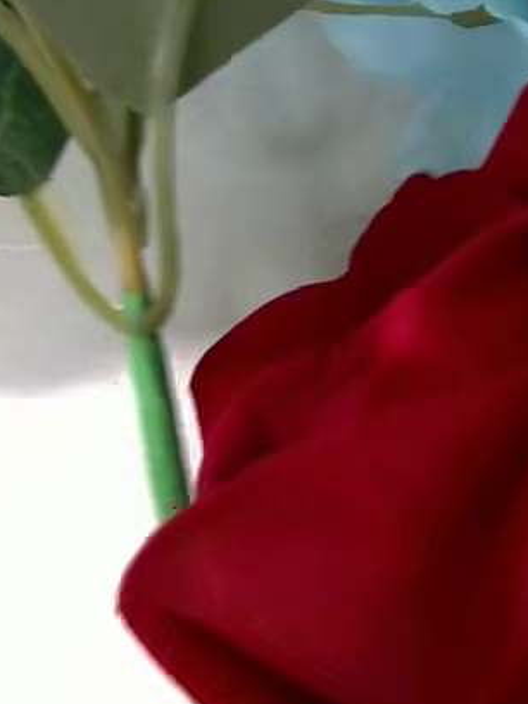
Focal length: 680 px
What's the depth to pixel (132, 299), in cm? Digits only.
8.1
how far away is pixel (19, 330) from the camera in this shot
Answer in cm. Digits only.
12.4
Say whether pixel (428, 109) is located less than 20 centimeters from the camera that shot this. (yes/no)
Yes
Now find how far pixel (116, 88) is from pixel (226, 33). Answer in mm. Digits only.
13
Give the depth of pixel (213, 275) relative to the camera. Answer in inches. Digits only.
4.6
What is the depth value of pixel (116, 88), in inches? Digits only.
2.7
